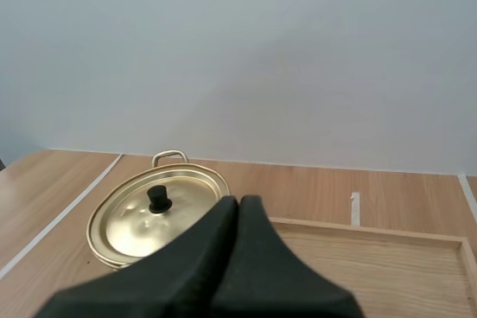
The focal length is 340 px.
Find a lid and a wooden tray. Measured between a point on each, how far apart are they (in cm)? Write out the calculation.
Lid: pixel (157, 205), depth ~ 39.5 cm
Wooden tray: pixel (407, 276), depth ~ 37.3 cm
Difference in the image plane ~ 29.7 cm
Depth difference = 39.5 - 37.3 = 2.2 cm
Distance = sqrt(difference in the image plane**2 + depth difference**2) = sqrt(29.7**2 + 2.2**2) = 29.8 cm
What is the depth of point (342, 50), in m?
0.47
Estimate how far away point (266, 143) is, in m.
0.58
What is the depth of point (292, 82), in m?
0.51
